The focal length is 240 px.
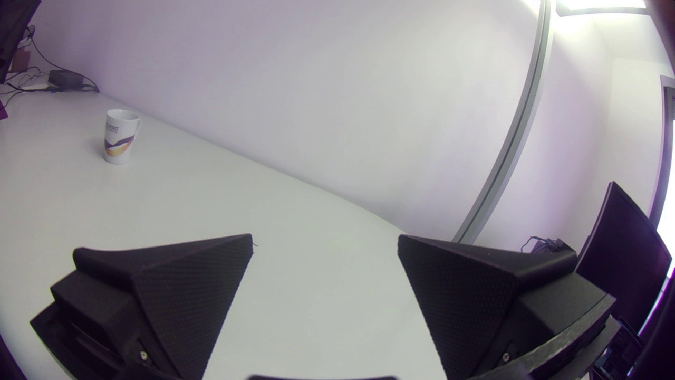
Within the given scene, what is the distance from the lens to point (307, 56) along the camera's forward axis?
70.5cm

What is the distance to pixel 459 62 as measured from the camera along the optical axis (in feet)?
2.35

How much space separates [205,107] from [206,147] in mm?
155

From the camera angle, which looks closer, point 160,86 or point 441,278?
point 441,278

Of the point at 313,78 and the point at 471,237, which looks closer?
the point at 471,237

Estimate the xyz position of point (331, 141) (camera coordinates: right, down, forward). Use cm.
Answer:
(1.3, -12.0, 79.1)

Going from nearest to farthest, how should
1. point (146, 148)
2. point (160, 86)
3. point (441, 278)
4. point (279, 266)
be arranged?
point (441, 278) < point (279, 266) < point (146, 148) < point (160, 86)

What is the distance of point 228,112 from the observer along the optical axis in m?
0.75

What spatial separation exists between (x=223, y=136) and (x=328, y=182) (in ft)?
1.32

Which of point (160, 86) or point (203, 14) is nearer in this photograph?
point (203, 14)

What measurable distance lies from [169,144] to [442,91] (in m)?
0.90

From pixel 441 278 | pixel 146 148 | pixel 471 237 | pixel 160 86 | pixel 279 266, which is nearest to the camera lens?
pixel 441 278

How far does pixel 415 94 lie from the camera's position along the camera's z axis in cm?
75.1

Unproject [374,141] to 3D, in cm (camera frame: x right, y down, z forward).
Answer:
(15.4, -12.2, 79.5)

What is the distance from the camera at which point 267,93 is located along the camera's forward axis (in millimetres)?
736

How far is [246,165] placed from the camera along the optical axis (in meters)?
0.71

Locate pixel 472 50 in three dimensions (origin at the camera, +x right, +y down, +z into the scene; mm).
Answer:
(545, -483, 700)

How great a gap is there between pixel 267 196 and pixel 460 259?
54.8 cm

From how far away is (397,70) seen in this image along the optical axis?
72.6 centimetres

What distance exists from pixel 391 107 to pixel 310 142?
0.967 feet

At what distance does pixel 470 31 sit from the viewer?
676 mm

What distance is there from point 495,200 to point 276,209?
0.62 m

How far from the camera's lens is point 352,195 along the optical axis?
849 mm
